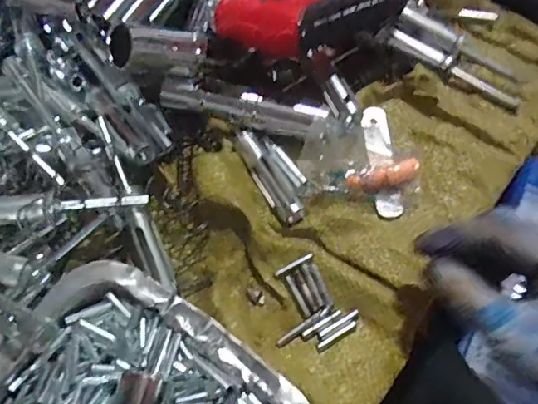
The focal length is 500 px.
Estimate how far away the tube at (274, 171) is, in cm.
34.8
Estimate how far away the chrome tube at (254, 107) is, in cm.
36.0
